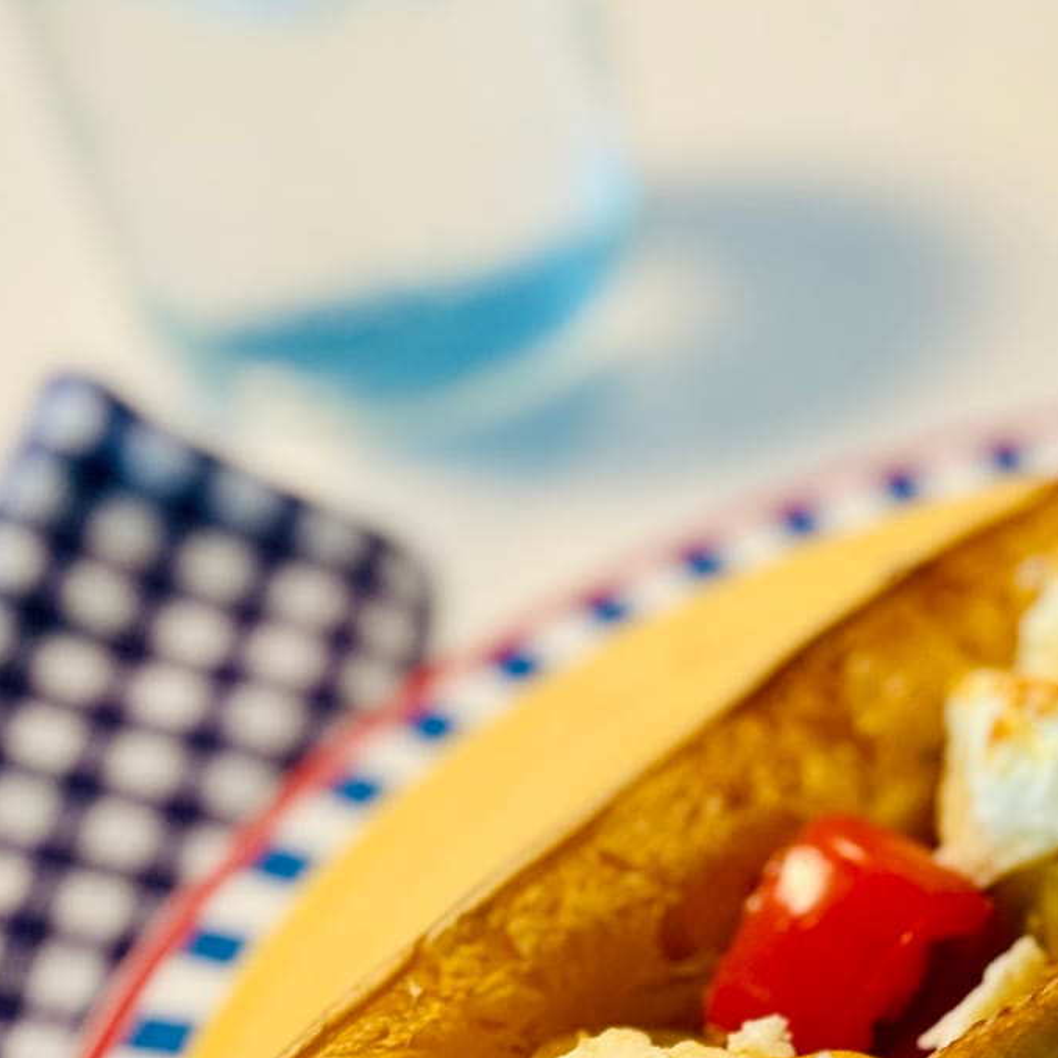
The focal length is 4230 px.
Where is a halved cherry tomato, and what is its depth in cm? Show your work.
Location: (841, 937)
Endpoints: (704, 1019), (958, 869)
Size in the image = √((958 - 704)² + (1019 - 869)²) = 295 px
Real size ≈ 2.4 cm
Distance = focal length × real size / size in the image = 4230 × 2.4 / 295 = 34.4 cm
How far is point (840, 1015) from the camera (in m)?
0.338
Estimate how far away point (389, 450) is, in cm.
50.0
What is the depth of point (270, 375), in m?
0.499
